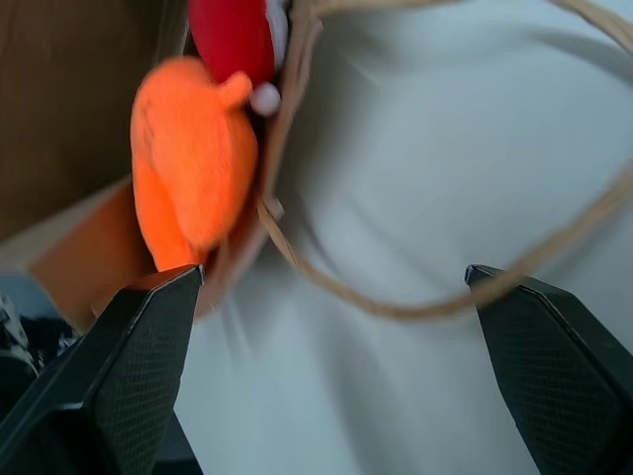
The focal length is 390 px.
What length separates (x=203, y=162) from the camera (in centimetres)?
14.1

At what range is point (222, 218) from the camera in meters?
0.15

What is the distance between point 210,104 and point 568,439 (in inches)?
5.37

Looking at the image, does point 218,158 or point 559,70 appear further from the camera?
point 218,158

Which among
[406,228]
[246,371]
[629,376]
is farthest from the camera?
[246,371]

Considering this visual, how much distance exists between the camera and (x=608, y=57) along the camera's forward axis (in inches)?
3.40

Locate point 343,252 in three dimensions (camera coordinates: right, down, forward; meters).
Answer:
(0.013, 0.007, 0.157)

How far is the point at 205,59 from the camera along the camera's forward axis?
0.14 m

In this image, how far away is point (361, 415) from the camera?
5.50 inches

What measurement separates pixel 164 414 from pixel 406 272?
0.271 ft

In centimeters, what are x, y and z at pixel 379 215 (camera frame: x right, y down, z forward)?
(2.5, -0.7, 14.4)

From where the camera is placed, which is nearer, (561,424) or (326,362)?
(561,424)

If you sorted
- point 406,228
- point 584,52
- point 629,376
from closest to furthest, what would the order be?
point 629,376 → point 584,52 → point 406,228

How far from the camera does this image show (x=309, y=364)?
0.545 feet

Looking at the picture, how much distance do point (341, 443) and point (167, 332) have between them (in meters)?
0.10

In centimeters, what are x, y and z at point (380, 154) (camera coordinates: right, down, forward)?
(2.6, -3.0, 14.7)

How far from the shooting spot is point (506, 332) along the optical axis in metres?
0.08

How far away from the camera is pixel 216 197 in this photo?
0.469ft

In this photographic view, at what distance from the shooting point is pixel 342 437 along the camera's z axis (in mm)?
146

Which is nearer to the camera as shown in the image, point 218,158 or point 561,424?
point 561,424

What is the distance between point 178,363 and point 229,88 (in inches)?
3.68
